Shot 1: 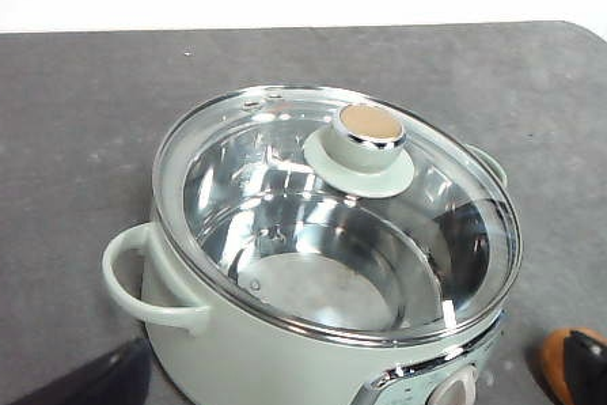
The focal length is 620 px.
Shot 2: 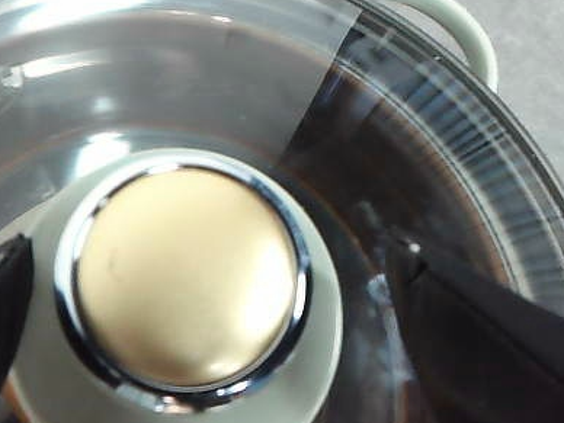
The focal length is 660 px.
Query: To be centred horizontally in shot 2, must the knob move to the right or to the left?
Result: right
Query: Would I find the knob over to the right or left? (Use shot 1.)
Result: right
